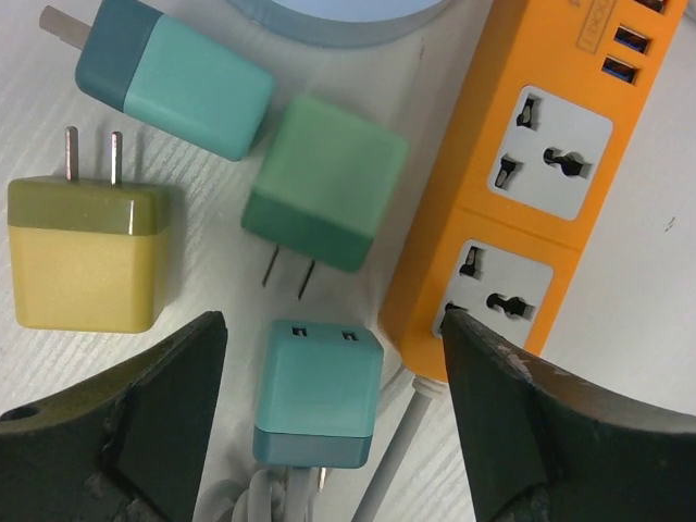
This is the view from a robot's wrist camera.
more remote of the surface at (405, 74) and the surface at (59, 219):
surface at (405, 74)
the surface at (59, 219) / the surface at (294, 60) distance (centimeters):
9
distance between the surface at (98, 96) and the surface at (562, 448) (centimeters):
13
